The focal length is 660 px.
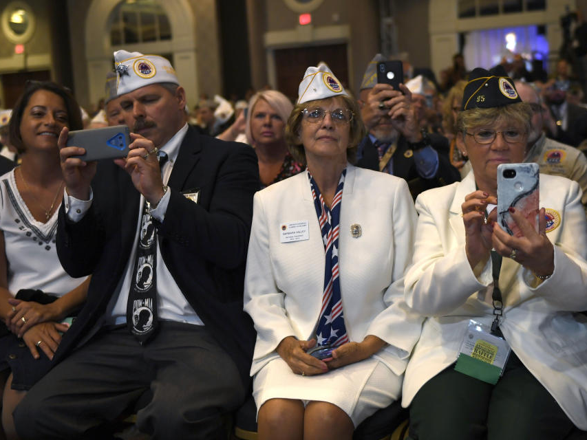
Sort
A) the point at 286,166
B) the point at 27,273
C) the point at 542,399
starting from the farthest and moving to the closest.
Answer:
the point at 286,166, the point at 27,273, the point at 542,399

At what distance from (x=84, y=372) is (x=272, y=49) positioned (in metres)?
15.5

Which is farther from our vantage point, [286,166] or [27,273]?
[286,166]

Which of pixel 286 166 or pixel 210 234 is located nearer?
pixel 210 234

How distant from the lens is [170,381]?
2.51m

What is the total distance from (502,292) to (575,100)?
26.6ft

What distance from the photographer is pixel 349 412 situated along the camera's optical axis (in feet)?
7.31

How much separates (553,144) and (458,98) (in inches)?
23.9

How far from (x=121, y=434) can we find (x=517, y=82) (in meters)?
2.87

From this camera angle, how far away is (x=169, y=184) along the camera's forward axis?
284cm

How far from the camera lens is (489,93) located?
235 cm

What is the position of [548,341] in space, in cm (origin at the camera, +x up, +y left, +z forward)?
(-41, -85, 221)

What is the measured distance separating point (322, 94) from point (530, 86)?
1708 mm

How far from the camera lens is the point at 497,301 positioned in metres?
2.24

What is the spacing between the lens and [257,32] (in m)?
16.8

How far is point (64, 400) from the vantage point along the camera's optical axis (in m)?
2.51

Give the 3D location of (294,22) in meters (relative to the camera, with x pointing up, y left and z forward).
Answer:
(5.07, -0.02, 16.82)

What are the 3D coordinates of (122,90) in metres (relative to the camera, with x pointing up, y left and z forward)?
(0.58, 0.77, 2.94)

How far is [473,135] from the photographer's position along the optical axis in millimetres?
2351

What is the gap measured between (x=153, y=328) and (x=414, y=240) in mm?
1133

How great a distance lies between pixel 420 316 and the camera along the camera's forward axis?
247cm

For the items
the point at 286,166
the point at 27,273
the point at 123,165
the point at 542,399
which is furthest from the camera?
the point at 286,166

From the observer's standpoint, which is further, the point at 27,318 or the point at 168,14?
the point at 168,14
